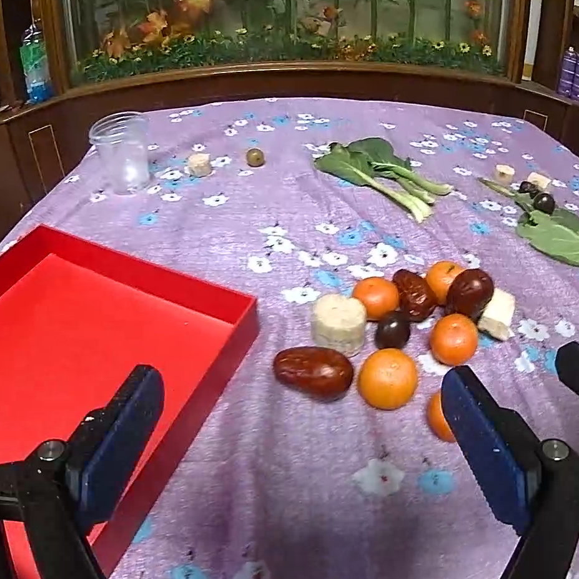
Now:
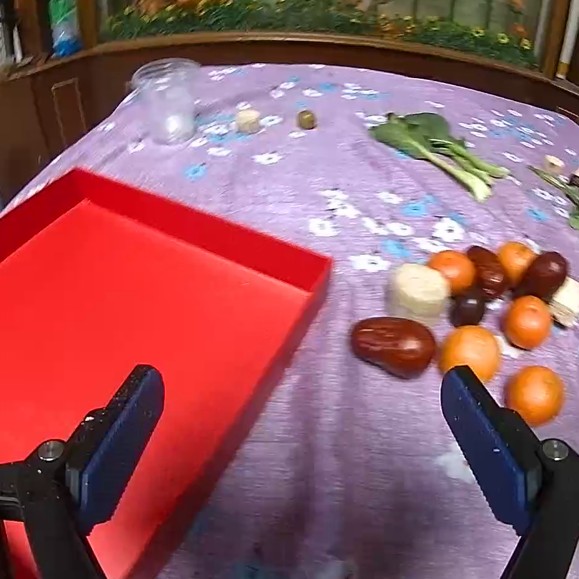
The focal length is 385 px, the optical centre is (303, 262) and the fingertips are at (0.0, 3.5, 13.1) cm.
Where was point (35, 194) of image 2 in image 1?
[9, 248]
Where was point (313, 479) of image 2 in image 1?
[236, 493]
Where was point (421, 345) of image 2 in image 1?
[336, 370]
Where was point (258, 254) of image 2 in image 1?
[194, 296]
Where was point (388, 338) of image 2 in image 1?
[305, 366]
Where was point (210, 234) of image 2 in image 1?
[153, 280]
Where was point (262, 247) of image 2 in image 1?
[196, 289]
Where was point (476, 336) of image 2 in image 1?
[391, 360]
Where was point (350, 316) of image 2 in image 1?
[277, 347]
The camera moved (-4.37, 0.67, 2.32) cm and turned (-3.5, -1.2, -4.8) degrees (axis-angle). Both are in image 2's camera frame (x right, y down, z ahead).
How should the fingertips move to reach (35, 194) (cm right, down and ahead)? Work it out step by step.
Match in image 1: (9, 248)
Lens distortion: too large to triangulate
Estimated depth ≈ 24.7 cm
Right of the camera ≈ -21.2 cm
Down from the camera ≈ -5.4 cm
Offset = (right, down, depth) − fingertips = (-21.2, -5.4, 24.7) − (0.0, 3.5, 13.1) = (-21.2, -8.9, 11.6) cm
Is that point where the fingertips would close? no
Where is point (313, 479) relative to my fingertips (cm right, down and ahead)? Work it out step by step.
Match in image 1: (236, 493)
Lens distortion: too large to triangulate
Estimated depth ≈ 15.5 cm
Right of the camera ≈ 0.5 cm
Down from the camera ≈ 9.9 cm
Offset = (right, down, depth) − fingertips = (0.5, 9.9, 15.5) − (0.0, 3.5, 13.1) = (0.5, 6.4, 2.4) cm
Is that point where the fingertips would close? no
